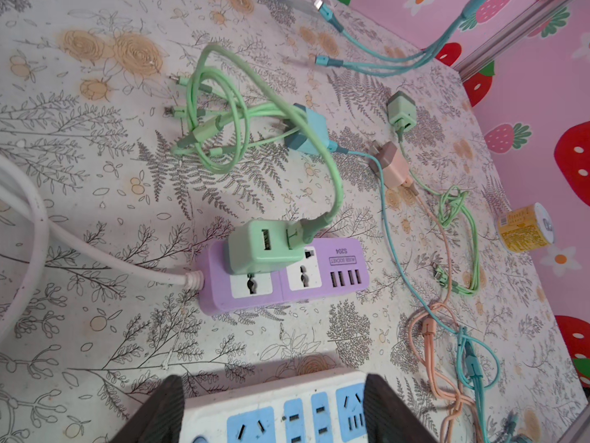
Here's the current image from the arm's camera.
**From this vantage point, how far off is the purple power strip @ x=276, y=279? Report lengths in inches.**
8.6 in

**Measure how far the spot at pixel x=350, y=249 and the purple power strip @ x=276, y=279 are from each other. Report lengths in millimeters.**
91 mm

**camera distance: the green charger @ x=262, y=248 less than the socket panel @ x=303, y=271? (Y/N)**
Y

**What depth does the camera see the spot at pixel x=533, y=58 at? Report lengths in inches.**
26.8 in

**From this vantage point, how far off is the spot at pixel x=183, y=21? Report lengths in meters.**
0.289 m

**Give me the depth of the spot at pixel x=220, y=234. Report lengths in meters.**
0.236 m

